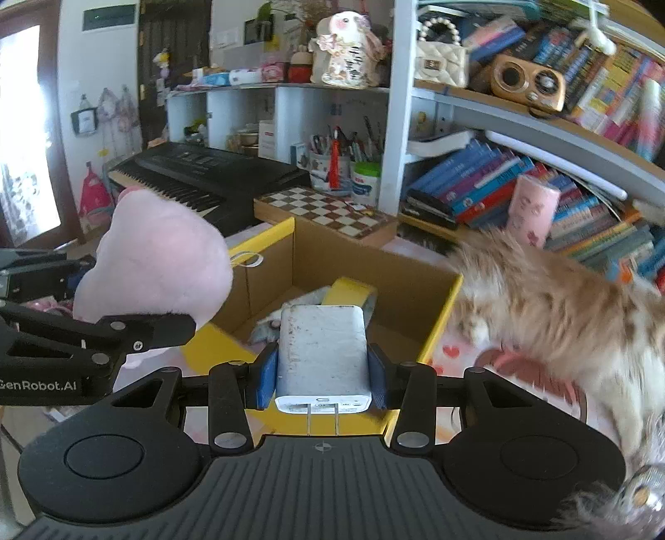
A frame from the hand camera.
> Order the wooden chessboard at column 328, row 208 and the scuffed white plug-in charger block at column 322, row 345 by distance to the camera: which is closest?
the scuffed white plug-in charger block
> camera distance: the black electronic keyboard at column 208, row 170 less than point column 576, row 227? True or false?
false
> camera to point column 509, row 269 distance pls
37.3 centimetres
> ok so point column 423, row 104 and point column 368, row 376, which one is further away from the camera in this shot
point column 423, row 104
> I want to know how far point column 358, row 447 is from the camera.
5.6 centimetres
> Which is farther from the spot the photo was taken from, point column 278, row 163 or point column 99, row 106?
point column 99, row 106
